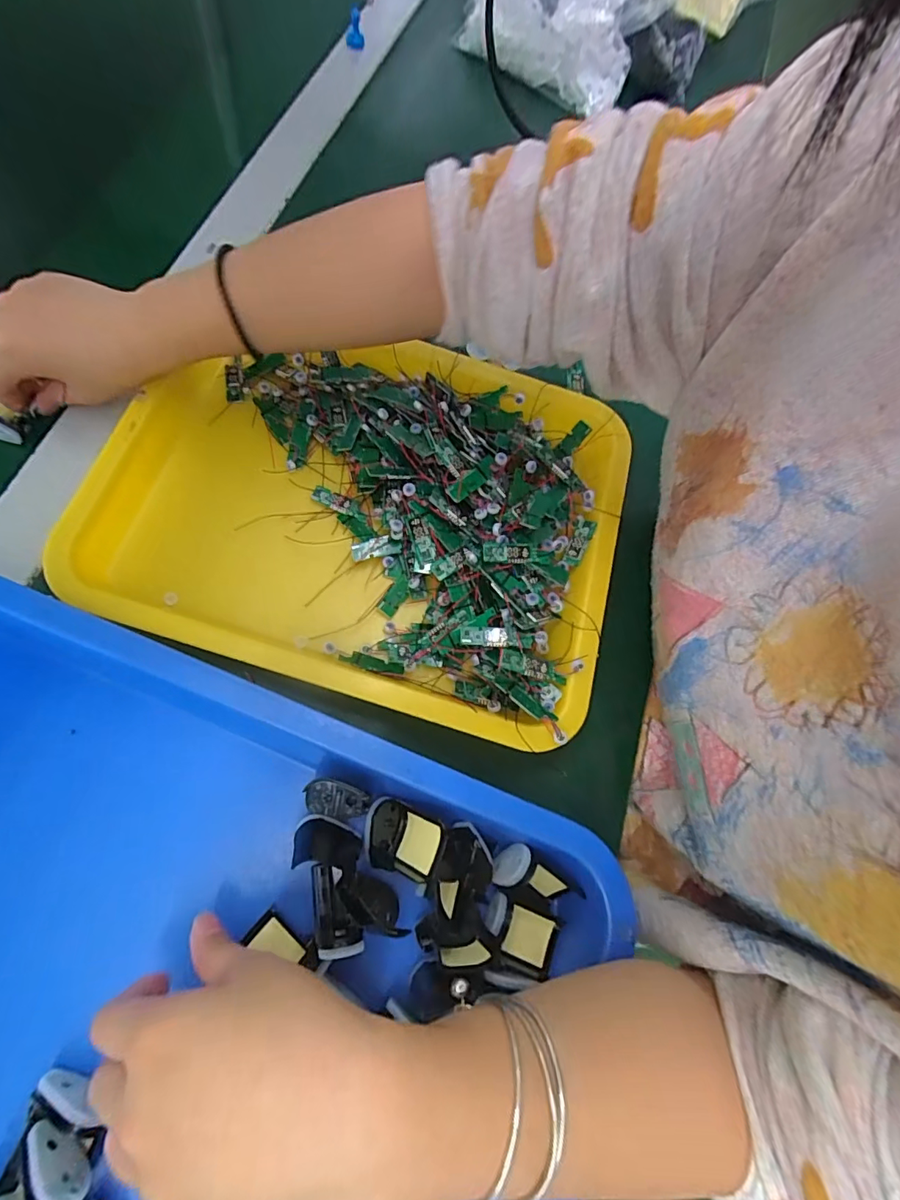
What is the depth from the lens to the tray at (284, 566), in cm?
33.5
